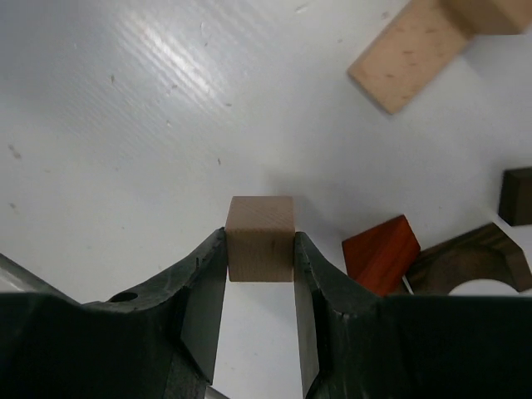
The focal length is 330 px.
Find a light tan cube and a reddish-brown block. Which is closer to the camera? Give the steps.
Light tan cube: pixel (259, 226), depth ≈ 13.6 cm
Reddish-brown block: pixel (379, 255), depth ≈ 18.5 cm
Comparison: 13.6 < 18.5
Closer: light tan cube
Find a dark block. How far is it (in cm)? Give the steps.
Pixel: (516, 193)
Endpoints: (515, 169), (515, 225)
Apparent size = 225 − 169 = 56 px
Actual size ≈ 3.0 cm
Distance = focal length × actual size ÷ apparent size = 330 × 3.0 ÷ 56 = 17.7 cm
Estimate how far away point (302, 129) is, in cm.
17.8
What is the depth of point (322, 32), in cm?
15.7
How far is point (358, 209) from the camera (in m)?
0.197
